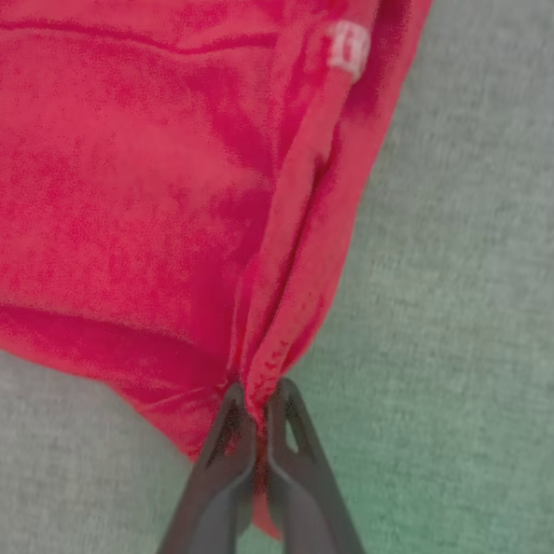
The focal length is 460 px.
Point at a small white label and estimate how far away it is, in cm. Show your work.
Pixel: (349, 48)
Edges: (348, 20), (348, 73)
Size in pixels = 73 - 20 = 53 px
True size ~ 1.0 cm
Distance = focal length * true size / size in pixels = 460 * 1.0 / 53 = 8.7 cm
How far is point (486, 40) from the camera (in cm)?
10.2
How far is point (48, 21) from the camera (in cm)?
9.9
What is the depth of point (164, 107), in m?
0.099
